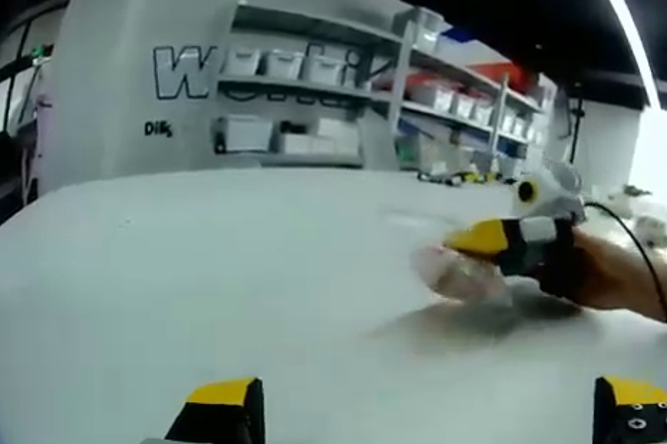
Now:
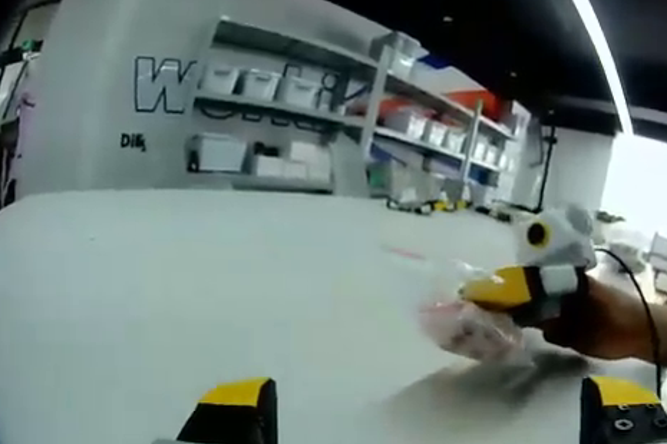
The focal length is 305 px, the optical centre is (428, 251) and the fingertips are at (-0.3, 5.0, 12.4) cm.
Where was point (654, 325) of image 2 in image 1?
[660, 285]
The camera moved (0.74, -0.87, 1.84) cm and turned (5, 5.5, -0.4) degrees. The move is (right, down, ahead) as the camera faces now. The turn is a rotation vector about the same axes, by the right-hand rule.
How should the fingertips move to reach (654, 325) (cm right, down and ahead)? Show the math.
Match in image 1: (660, 285)
Lens distortion: too large to triangulate
Estimated depth ≈ 24.0 cm
Right of the camera ≈ 23.0 cm
Down from the camera ≈ 7.6 cm
Offset = (right, down, depth) − fingertips = (23.0, 7.6, 24.0) − (-0.3, 5.0, 12.4) = (23.3, 2.6, 11.6) cm
Would the fingertips close on that exact spot? no
